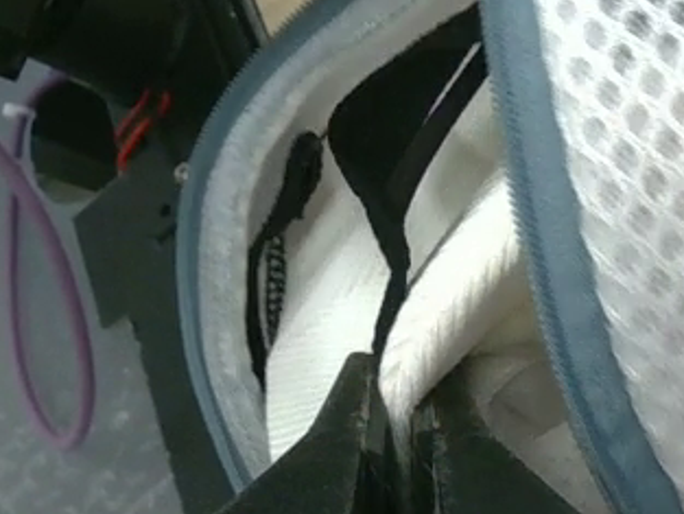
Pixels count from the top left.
Q: What depth does the camera see point (154, 326) at? Answer in a sentence.
A: The distance between the lens and point (154, 326) is 435 mm.
Q: Checking: how far is point (75, 66) from point (331, 127)? Answer in a sentence.
A: A straight line from point (75, 66) to point (331, 127) would be 290 mm long.
Q: Give me the depth of point (75, 66). Answer in a sentence.
A: In this image, the depth of point (75, 66) is roughly 431 mm.
Q: Depth ordering question: point (49, 130) in front of point (344, 436) relative to the camera? (Y/N)
A: N
Q: What's the depth to point (199, 495)? Answer in a sentence.
A: The range from the camera to point (199, 495) is 399 mm.
Q: Distance, point (154, 326) to point (344, 436)? Answer in a sentence.
A: The distance separating point (154, 326) and point (344, 436) is roughly 341 mm.
Q: What is the true 3D distance from point (49, 130) to point (199, 495)? Answer in a sentence.
A: The Euclidean distance from point (49, 130) to point (199, 495) measures 216 mm.
Q: Can you tell me whether point (331, 127) or point (167, 47) is closer to the camera? Answer in a sentence.
A: Weighing point (331, 127) against point (167, 47) for camera distance, the nearer is point (331, 127).
